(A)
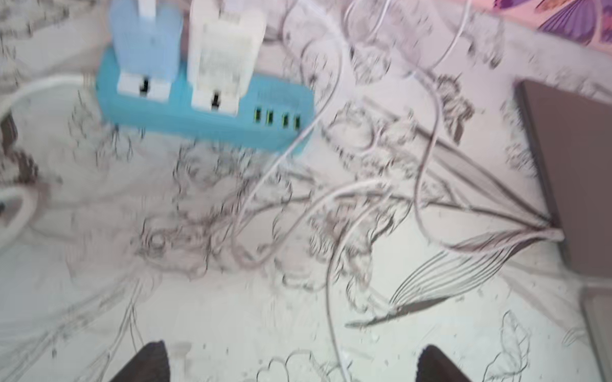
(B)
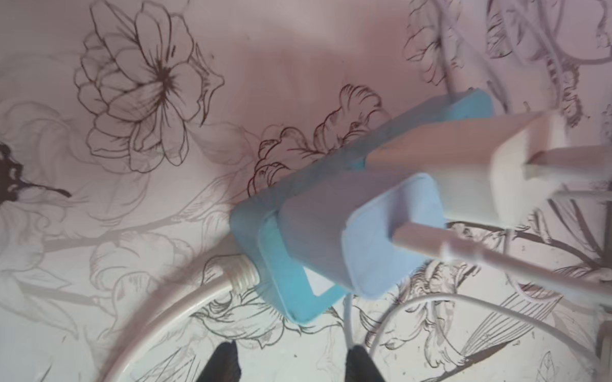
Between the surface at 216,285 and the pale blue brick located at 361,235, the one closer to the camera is the pale blue brick located at 361,235.
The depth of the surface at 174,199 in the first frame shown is 247 mm.
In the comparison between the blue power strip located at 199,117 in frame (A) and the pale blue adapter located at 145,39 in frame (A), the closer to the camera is the pale blue adapter.
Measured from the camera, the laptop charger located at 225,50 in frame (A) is 217 mm away.
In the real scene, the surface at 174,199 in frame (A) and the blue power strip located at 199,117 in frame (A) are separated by 59 mm, point to point.
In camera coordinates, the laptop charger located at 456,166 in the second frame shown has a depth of 116 mm.
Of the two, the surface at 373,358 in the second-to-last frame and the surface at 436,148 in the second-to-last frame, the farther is the surface at 436,148 in the second-to-last frame.
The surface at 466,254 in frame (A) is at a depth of 315 mm.
